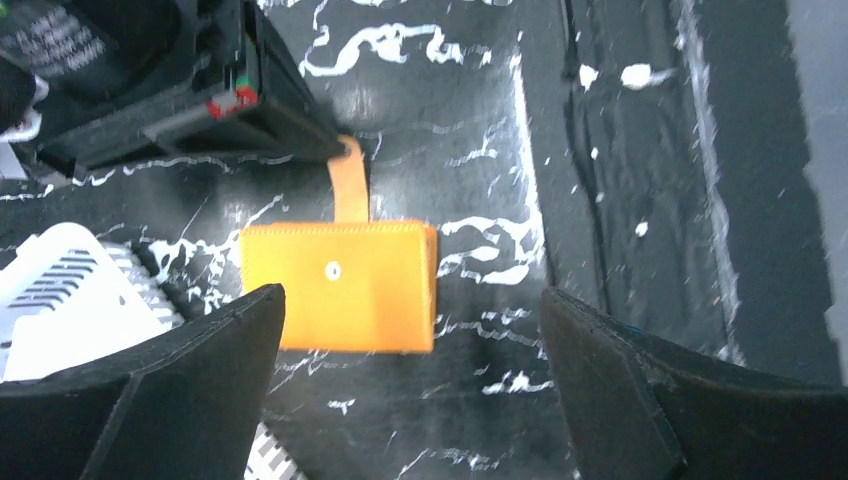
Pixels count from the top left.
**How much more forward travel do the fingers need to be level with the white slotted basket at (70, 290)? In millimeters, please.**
70 mm

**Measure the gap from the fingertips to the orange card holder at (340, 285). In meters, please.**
0.09 m

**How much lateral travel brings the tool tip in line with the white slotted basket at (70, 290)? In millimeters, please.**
left by 219 mm

